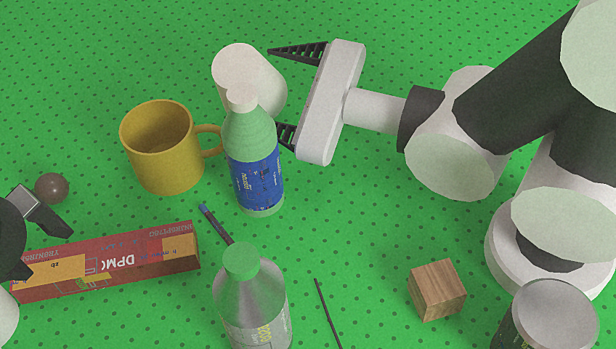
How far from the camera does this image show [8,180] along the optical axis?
2.581 feet

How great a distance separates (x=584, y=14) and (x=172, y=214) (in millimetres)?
511

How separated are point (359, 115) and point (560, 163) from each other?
0.233 m

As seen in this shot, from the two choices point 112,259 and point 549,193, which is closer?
point 549,193

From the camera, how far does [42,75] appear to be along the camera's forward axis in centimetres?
89.7

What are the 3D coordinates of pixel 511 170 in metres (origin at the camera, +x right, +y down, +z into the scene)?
(0.251, -0.005, 0.764)

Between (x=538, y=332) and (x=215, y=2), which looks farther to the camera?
(x=215, y=2)

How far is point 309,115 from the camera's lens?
0.703 metres

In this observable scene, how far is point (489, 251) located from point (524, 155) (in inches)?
6.56

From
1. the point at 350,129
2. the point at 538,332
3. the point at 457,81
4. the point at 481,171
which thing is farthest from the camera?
the point at 350,129

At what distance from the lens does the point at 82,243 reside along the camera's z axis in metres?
0.687

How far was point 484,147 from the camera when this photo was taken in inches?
24.05

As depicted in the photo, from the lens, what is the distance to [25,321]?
0.673 metres

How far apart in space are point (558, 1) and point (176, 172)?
0.635 metres

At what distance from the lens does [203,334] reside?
0.656 m

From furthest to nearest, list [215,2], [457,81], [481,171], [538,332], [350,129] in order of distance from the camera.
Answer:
[215,2] > [350,129] > [457,81] > [481,171] > [538,332]

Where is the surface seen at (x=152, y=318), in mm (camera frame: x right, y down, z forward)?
(-167, 155, 669)

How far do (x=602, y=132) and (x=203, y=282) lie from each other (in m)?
0.433

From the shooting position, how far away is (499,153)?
2.032 ft

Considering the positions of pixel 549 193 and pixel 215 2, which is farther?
pixel 215 2

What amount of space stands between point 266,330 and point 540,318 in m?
0.239

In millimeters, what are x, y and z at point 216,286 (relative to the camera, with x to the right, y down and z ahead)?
(-79, 98, 540)

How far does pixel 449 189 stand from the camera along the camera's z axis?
677 millimetres
